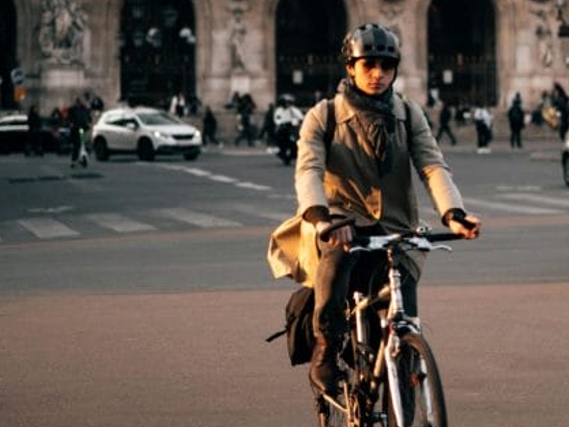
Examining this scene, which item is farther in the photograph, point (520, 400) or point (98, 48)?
point (98, 48)

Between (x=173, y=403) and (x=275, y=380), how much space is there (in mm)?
1082

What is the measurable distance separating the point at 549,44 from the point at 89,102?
16921 mm

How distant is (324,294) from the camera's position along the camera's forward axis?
31.5 feet

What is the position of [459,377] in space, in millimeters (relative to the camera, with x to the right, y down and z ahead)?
(1064, 999, 13303)

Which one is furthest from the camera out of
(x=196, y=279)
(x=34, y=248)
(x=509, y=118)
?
(x=509, y=118)

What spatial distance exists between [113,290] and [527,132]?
56.6 meters

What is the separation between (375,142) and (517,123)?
5788 cm

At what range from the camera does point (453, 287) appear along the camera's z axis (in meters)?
19.4

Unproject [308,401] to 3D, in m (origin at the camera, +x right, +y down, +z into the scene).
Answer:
(0.13, 1.06, 12.38)

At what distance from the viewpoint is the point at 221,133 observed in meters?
75.2

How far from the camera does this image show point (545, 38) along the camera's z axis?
77887 mm

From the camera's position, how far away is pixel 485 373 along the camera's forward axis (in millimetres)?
13476

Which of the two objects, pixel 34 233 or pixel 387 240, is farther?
pixel 34 233

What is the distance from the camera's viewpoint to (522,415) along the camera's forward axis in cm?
1170

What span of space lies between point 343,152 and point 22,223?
76.0 ft

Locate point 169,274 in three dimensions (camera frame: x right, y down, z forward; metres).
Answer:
(-1.14, 0.60, 21.77)

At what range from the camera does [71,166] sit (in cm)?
5538

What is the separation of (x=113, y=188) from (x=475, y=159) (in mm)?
16224

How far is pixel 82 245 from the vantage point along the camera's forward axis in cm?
2686

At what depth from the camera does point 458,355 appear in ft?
47.2

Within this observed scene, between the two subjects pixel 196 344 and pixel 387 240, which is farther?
pixel 196 344

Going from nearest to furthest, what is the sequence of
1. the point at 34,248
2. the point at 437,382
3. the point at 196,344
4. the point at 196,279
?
the point at 437,382, the point at 196,344, the point at 196,279, the point at 34,248
